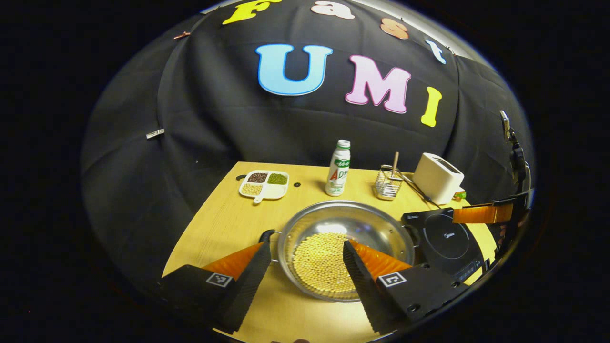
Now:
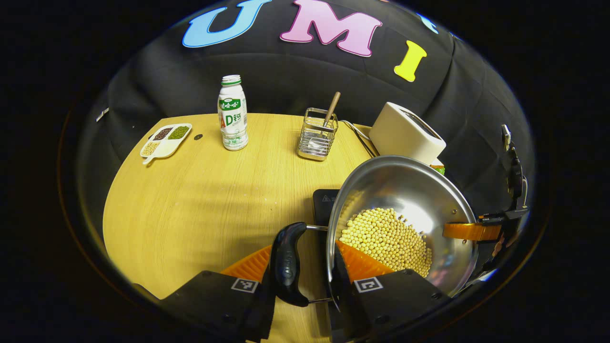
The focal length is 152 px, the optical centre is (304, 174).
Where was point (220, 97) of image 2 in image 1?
[337, 157]
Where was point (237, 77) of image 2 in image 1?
[348, 143]
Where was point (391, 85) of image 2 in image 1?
[420, 134]
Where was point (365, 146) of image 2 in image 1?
[412, 187]
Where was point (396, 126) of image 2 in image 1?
[431, 170]
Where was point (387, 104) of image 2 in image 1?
[423, 154]
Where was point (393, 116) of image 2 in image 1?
[428, 164]
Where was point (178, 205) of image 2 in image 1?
[310, 235]
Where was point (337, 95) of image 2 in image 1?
[397, 154]
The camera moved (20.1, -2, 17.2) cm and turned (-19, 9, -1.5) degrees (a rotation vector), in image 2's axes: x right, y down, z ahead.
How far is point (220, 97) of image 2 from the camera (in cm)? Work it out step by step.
Same point in image 1: (337, 157)
Lens distortion: too large to triangulate
Depth by eye ≈ 23.6 cm
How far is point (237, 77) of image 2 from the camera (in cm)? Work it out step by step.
Same point in image 1: (348, 143)
Lens distortion: too large to triangulate
Depth by eye ≈ 22.0 cm
